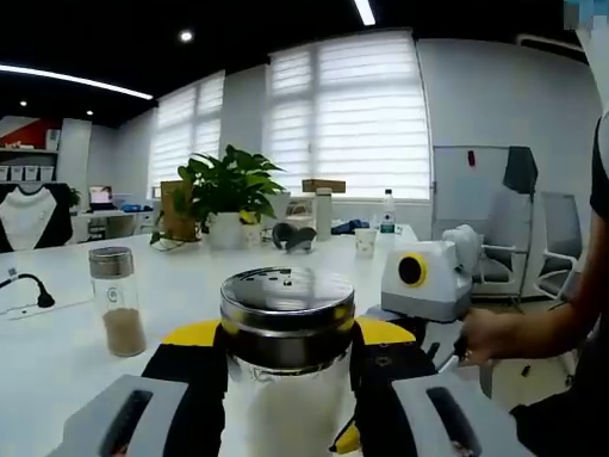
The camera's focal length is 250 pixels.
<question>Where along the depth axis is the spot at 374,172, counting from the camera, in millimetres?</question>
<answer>2221 millimetres.</answer>
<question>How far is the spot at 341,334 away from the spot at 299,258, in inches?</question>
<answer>26.1 inches.</answer>
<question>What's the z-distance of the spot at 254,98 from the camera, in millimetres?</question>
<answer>2588 millimetres.</answer>
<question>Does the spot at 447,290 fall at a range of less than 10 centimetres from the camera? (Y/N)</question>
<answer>N.</answer>
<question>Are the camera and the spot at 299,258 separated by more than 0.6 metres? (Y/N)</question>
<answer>Y.</answer>
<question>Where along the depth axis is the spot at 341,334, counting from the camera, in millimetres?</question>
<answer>87 millimetres.</answer>
